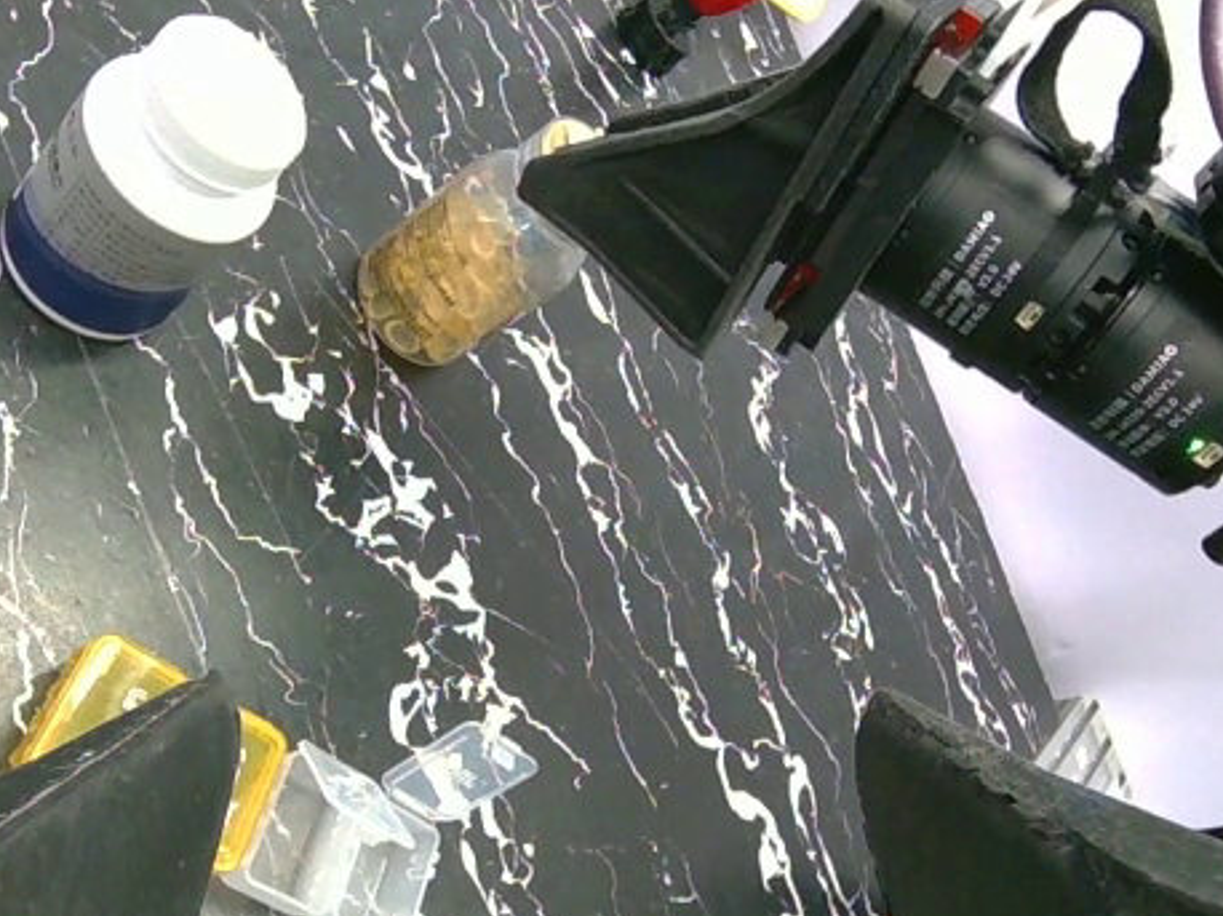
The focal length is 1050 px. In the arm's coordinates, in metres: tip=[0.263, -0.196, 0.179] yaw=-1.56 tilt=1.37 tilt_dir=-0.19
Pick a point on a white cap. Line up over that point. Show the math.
White cap: at (225, 105)
Going straight down, the gripper lands at: (72, 845)
Offset right in the image ≈ -0.031 m, ignoring height (the point only appears right of the landing spot because of the viewpoint)
Offset up in the image ≈ 0.154 m
Image right, in the arm's axes = (cos(yaw), sin(yaw)) = (cos(-1.56), sin(-1.56)) = (0.011, -1.000)
Image up, in the arm's axes = (-sin(yaw), cos(yaw)) = (1.000, 0.011)
Move = offset right × image right + offset up × image up = -0.031 × (0.011, -1.000) + 0.154 × (1.000, 0.011) = (0.154, 0.033) m
Goal = tip + move = (0.263, -0.196) + (0.154, 0.033) = (0.417, -0.163) m
Length of the move = √(0.154² + 0.033²) = 0.157 m
Lined up before moving (within 0.02 m)? 0.157 ≥ 0.02, so no
